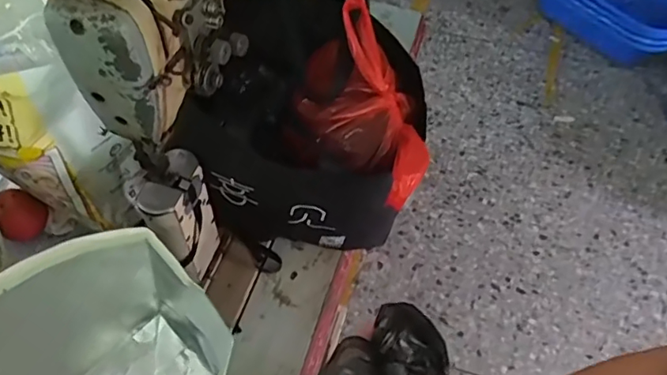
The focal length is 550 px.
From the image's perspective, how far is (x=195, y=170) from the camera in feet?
1.951

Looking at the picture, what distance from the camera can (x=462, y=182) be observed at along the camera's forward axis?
1.821 m

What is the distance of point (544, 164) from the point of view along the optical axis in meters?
1.913

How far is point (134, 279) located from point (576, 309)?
52.52 inches

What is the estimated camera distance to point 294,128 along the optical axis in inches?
24.16

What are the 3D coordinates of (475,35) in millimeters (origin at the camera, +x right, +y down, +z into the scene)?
(577, -619, 2280)

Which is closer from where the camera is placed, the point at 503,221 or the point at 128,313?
the point at 128,313

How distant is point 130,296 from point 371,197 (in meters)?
0.302

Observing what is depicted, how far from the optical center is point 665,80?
2172 millimetres

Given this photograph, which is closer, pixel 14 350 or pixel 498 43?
pixel 14 350

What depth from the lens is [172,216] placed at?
57.1cm

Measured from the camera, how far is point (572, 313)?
5.167 ft

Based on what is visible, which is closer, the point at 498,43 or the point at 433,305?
the point at 433,305

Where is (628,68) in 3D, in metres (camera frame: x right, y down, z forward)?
(1.184, -0.480, 2.273)

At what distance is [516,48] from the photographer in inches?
90.52

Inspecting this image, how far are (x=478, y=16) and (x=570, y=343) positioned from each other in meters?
1.413

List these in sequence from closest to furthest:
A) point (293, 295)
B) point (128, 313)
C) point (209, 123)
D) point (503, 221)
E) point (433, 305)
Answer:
point (209, 123) → point (128, 313) → point (293, 295) → point (433, 305) → point (503, 221)

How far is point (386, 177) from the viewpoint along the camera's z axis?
578 mm

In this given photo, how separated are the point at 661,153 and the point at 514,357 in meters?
1.046

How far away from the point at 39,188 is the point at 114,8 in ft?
1.090

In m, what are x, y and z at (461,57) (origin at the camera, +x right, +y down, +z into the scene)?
(0.498, -0.507, 2.170)

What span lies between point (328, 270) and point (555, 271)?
111.4cm

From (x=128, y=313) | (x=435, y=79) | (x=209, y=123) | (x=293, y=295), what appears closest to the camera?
(x=209, y=123)
